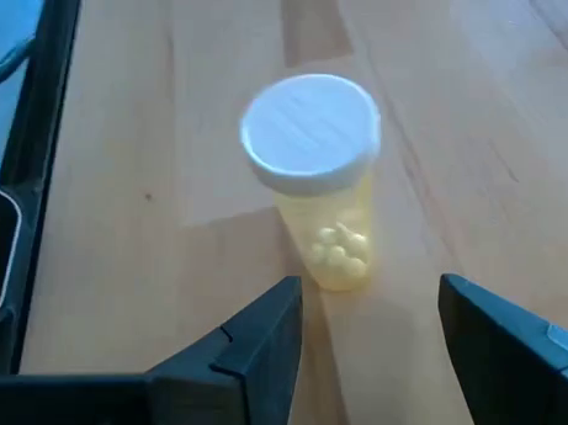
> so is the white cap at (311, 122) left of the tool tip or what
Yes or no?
Yes.
